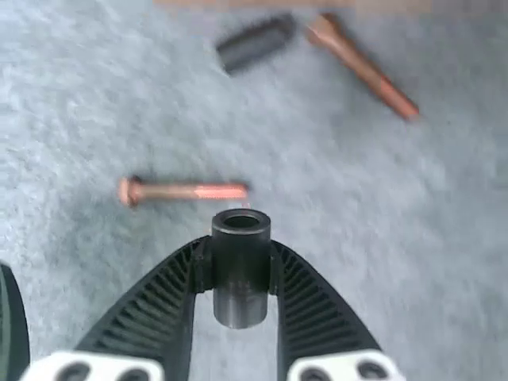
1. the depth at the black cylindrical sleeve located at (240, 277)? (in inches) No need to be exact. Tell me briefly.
Depth: 5 inches.
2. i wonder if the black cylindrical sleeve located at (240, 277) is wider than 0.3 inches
Yep
